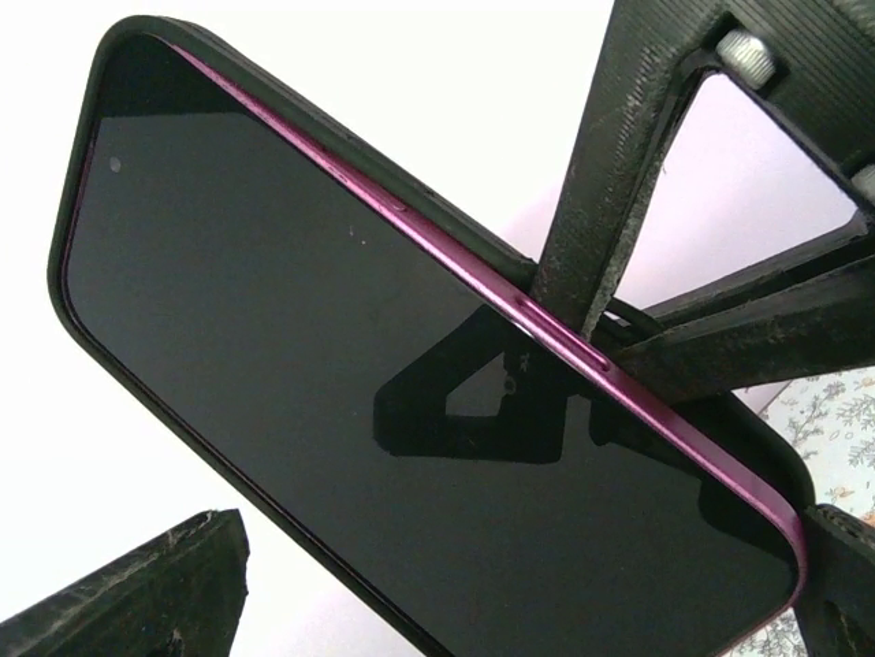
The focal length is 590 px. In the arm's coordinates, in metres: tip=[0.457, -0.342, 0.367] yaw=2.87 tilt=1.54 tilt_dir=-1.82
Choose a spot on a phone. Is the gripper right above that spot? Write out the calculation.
Phone: at (527, 512)
Spot straight below the gripper: (551, 585)
Offset right in the picture: about 0.003 m
Offset up in the picture: about 0.006 m
Picture right, in the arm's axes = (cos(yaw), sin(yaw)) = (cos(2.87), sin(2.87)) = (-0.963, 0.268)
Picture up, in the arm's axes = (-sin(yaw), cos(yaw)) = (-0.268, -0.963)
Move = offset right * picture right + offset up * picture up = 0.003 * (-0.963, 0.268) + 0.006 * (-0.268, -0.963) = (-0.004, -0.005) m
Goal = tip + move = (0.457, -0.342) + (-0.004, -0.005) = (0.453, -0.347) m
Distance to move = sqrt((-0.004)^2 + (-0.005)^2) = 0.006 m
Lined up (within 0.02 m)? 0.006 < 0.02, so yes
